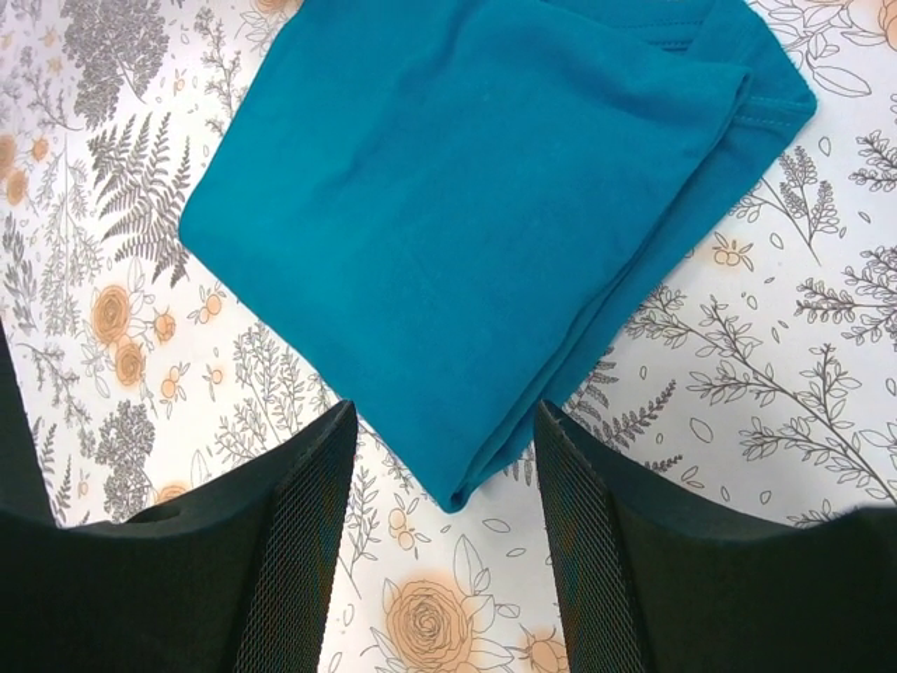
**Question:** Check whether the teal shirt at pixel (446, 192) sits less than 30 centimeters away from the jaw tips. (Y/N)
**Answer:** Y

